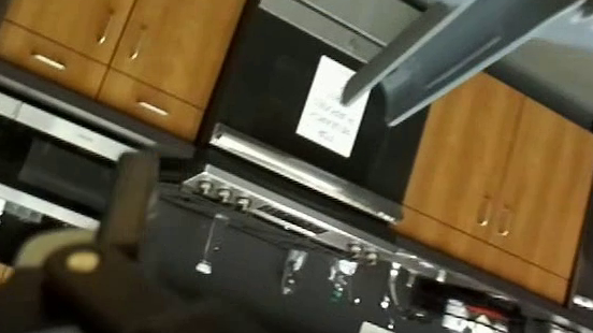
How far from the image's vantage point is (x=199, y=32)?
7.552ft

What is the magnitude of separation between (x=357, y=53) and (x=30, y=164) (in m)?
1.06

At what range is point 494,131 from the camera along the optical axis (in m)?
2.88

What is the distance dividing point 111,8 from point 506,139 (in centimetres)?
151.0

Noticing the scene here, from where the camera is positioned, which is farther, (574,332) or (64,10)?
(574,332)

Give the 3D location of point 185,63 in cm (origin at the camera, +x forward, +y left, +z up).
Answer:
(227.4, 32.7, 30.1)

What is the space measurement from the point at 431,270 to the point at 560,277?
55.8 cm

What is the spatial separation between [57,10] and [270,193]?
799mm

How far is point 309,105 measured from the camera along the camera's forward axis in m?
2.41

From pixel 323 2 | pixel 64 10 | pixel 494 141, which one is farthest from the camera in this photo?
pixel 494 141

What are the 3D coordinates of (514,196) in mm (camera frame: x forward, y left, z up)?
(2904, -769, -99)

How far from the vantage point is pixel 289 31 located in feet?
7.81

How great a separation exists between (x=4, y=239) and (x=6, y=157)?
258mm

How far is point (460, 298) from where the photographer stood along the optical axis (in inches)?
122.36

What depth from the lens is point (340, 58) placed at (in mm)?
2476

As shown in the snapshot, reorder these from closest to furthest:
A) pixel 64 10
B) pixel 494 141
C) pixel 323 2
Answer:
pixel 64 10 < pixel 323 2 < pixel 494 141

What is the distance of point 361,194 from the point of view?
247.5cm

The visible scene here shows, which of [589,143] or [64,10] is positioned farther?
[589,143]

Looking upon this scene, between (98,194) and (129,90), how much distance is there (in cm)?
34.9

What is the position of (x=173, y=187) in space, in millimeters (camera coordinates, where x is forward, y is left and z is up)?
(2469, 389, -64)

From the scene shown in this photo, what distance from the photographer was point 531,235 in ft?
9.64

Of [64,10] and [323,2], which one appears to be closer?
[64,10]

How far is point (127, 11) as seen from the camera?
219.2cm
